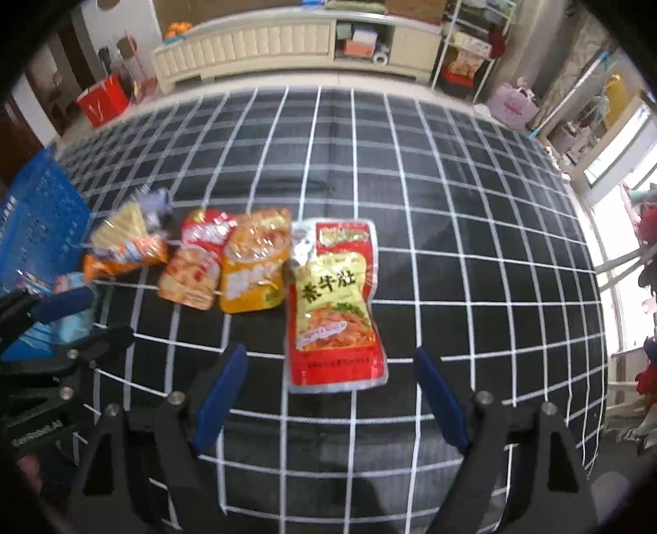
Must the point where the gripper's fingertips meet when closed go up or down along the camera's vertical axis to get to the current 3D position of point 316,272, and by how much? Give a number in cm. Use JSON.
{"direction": "up", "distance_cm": 4.0}

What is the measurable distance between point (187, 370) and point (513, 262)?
320mm

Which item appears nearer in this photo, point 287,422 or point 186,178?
point 287,422

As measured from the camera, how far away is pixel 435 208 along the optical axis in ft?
0.75

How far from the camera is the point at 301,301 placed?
17.7cm

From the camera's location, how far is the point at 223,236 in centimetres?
20.0

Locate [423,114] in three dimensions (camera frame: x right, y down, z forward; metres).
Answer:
(0.138, -0.237, 0.292)

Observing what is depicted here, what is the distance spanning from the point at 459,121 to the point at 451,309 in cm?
30.5

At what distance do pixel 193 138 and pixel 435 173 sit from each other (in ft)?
1.01

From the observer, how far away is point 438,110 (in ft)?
0.99

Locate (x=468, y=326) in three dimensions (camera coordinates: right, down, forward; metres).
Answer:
(0.118, 0.042, 0.187)

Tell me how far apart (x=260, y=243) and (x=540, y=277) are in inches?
11.64

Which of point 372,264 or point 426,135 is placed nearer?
point 372,264

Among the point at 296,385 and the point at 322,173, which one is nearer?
the point at 296,385

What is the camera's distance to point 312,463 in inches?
5.74

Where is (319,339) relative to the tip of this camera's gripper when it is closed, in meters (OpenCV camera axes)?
(-0.007, 0.005, 0.034)

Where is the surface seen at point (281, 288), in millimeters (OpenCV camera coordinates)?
(-37, 9, 190)

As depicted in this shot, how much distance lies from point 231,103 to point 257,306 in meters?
0.32

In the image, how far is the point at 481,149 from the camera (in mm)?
275

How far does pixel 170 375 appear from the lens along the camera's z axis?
162 mm

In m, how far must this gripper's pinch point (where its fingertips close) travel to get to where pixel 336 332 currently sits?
0.04

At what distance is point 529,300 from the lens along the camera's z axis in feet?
0.65

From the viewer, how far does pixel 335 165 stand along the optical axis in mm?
241

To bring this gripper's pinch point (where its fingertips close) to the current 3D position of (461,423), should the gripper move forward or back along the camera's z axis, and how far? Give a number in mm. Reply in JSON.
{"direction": "back", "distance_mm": 69}

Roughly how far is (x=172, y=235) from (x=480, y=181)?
0.35 metres
